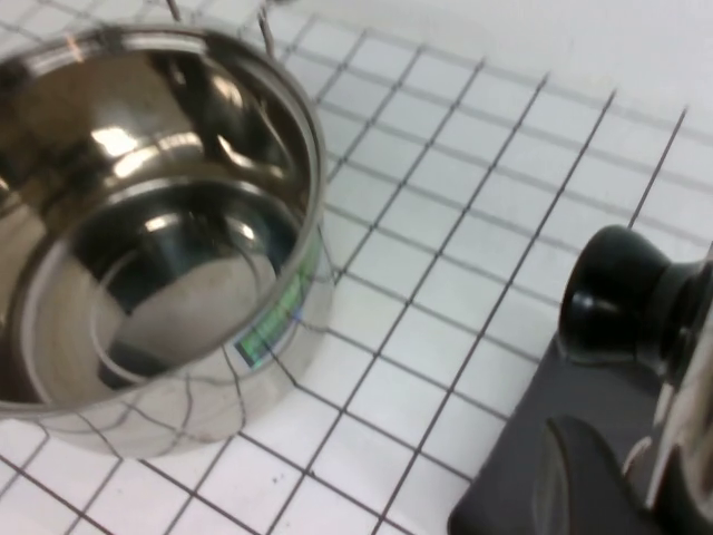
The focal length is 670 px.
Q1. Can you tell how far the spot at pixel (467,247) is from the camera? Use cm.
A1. About 43.1 centimetres.

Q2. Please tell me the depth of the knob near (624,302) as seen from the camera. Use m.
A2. 0.130 metres or so.

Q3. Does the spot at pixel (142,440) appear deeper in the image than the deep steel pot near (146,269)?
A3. Nope.

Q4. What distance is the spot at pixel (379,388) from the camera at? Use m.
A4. It's 0.390 metres away.

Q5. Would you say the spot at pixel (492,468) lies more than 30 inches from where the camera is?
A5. Nope.

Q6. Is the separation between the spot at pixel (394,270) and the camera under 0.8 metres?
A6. Yep.

